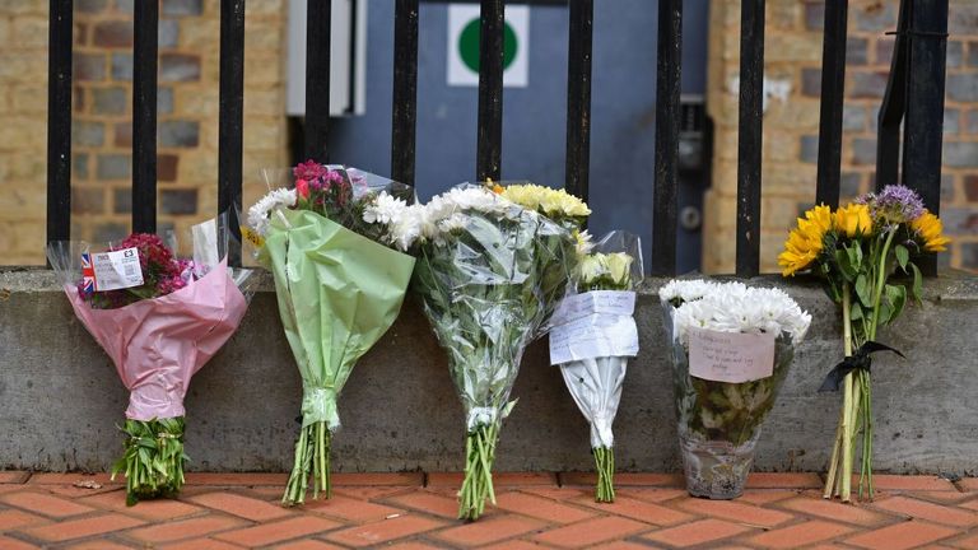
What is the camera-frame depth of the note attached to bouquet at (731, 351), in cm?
362.5
